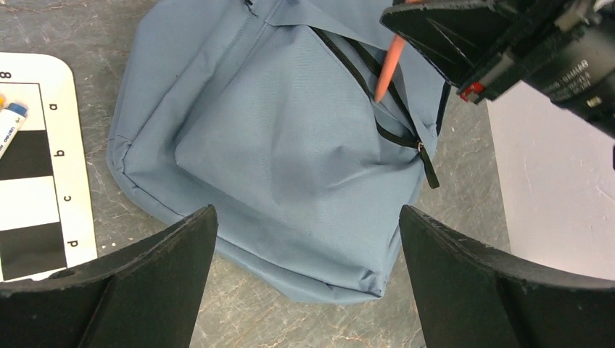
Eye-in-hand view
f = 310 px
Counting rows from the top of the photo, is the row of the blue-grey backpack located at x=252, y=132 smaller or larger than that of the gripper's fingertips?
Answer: Smaller.
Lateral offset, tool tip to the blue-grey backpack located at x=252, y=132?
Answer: Left: 4.6 centimeters.
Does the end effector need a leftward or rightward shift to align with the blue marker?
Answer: Left.
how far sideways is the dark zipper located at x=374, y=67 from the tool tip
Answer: Right: 6.4 centimeters.
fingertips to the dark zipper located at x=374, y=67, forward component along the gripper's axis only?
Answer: 19.8 centimeters.
